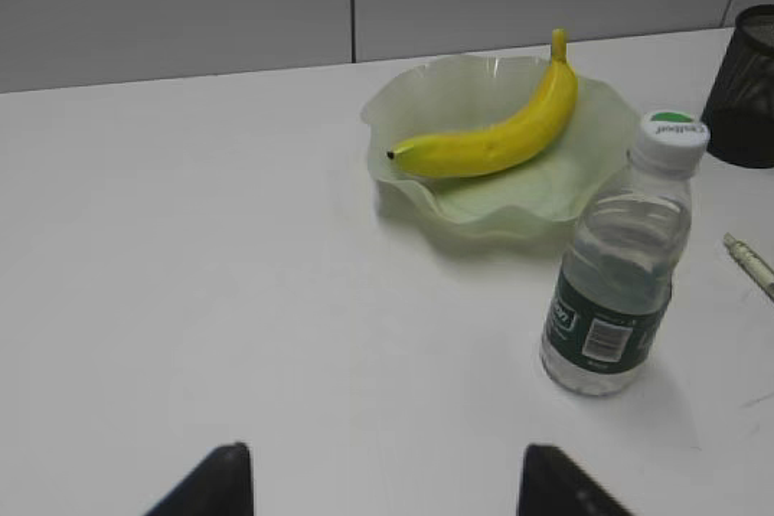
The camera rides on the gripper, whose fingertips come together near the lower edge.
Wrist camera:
Operator: how far ahead of the gripper tips is the bottle located at x=613, y=294 along its axis
Answer in a sentence.
Robot: Depth-wise, along the approach, the bottle located at x=613, y=294 lies in front of the fingers by 0.240 metres.
Operator: In this picture, the bottle located at x=613, y=294 is left of the gripper or right? Answer in a sentence.
Robot: For alignment with the bottle located at x=613, y=294, the direction of travel is right.
